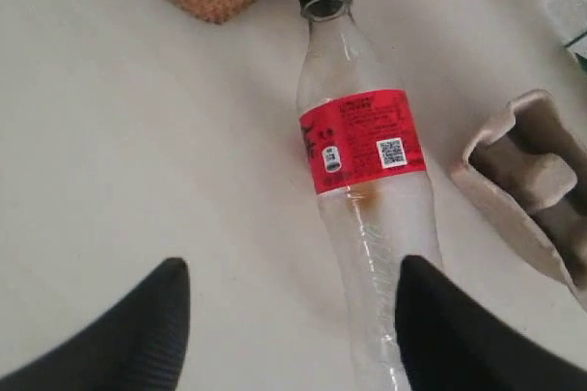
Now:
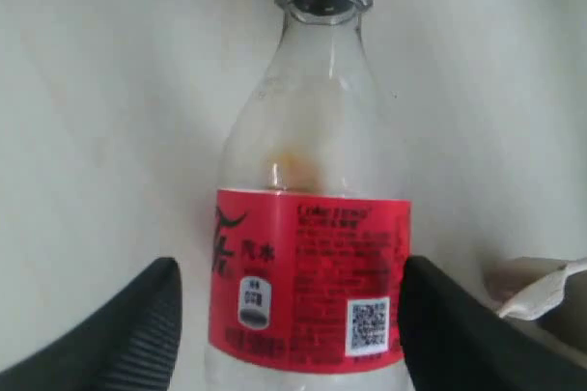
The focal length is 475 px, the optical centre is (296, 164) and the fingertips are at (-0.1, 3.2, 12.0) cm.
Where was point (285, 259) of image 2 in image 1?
[339, 132]
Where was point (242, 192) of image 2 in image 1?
[310, 110]
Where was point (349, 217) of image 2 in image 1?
[365, 101]
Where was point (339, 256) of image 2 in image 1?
[366, 122]
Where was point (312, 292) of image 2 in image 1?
[357, 142]
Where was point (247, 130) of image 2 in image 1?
[305, 85]
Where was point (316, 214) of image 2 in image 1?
[347, 105]
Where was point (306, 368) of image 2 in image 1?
[364, 179]
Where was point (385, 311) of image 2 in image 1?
[399, 144]
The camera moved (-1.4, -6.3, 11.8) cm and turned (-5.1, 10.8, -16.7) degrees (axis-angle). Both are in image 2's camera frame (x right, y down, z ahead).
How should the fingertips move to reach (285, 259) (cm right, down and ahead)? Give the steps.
In image 1: (339, 132)
Lens distortion: small
Without the rotation = (339, 132) rotated by (5.1, -10.8, 16.7) degrees = (264, 91)
Disparity in y = 91 − 259 = -168 px
Pixels from centre = 91 − 164 = -73 px
Depth = (focal length × move down − pixels from centre × move ahead) / disparity = (475 × (-6.3) − (-73) × 11.8) / (-168) = (-2992.5 − (-861.4)) / (-168) = -2131.1 / (-168) = 12.7 cm
Right of the camera = (x − centre x) × depth / focal length = (285 − 296) × 12.7 / 475 = -0.3 cm
Down from the camera = (y − centre y) × depth / focal length = (259 − 164) × 12.7 / 475 = 2.5 cm
From the fingertips = (right, down, depth) − fingertips = (-0.3, 2.5, 12.7) − (-0.1, 3.2, 12.0) = (-0.2, -0.7, 0.7) cm
Between the fingers? maybe
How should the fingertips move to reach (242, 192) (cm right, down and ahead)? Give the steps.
In image 1: (310, 110)
Lens distortion: small
Without the rotation = (310, 110) rotated by (5.1, -10.8, 16.7) degrees = (242, 60)
Disparity in y = 60 − 192 = -132 px
Pixels from centre = 60 − 164 = -104 px
Depth = (focal length × move down − pixels from centre × move ahead) / disparity = (475 × (-6.3) − (-104) × 11.8) / (-132) = (-2992.5 − (-1227.2)) / (-132) = -1765.3 / (-132) = 13.4 cm
Right of the camera = (x − centre x) × depth / focal length = (242 − 296) × 13.4 / 475 = -1.5 cm
Down from the camera = (y − centre y) × depth / focal length = (192 − 164) × 13.4 / 475 = 0.8 cm
From the fingertips = (right, down, depth) − fingertips = (-1.5, 0.8, 13.4) − (-0.1, 3.2, 12.0) = (-1.4, -2.4, 1.4) cm
Between the fingers? no
